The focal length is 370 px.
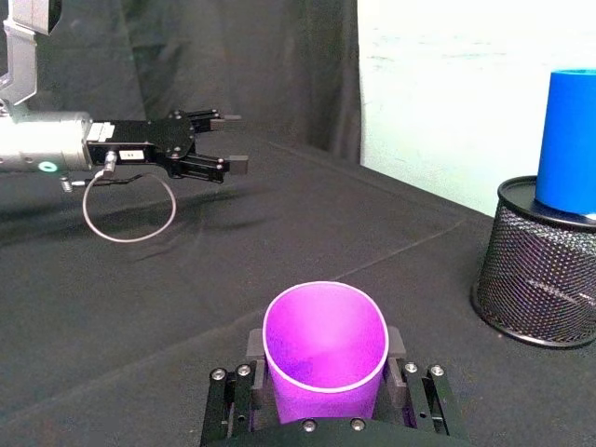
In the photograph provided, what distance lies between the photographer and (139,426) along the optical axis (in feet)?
0.70

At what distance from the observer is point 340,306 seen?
0.17 meters

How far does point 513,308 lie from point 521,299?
11 mm

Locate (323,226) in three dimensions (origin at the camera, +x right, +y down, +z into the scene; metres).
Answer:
(0.031, 0.003, 0.429)

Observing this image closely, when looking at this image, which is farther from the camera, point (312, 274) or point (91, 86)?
point (91, 86)

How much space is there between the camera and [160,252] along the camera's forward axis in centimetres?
38.5

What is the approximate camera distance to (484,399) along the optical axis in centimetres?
22.1

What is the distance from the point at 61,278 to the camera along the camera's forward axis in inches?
13.65

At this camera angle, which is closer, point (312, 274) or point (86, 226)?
point (312, 274)

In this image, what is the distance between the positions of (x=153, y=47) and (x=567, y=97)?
0.72 m

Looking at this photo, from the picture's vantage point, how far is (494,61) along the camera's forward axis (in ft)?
2.14

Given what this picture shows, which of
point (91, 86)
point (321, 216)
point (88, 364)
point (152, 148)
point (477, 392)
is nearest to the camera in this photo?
point (477, 392)

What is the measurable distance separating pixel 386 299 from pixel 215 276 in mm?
157

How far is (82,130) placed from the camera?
0.33 m

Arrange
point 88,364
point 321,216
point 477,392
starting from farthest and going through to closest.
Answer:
point 321,216
point 88,364
point 477,392

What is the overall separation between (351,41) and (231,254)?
0.74m

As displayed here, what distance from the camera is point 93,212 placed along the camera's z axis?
1.564 feet

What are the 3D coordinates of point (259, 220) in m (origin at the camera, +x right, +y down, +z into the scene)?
(-0.046, -0.005, 0.448)

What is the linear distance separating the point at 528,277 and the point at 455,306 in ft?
0.22

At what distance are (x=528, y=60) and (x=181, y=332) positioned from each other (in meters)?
0.67

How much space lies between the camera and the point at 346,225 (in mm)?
430

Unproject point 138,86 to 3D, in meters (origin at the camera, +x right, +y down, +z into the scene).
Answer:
(-0.316, -0.274, 0.723)

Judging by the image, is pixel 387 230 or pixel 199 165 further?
pixel 387 230
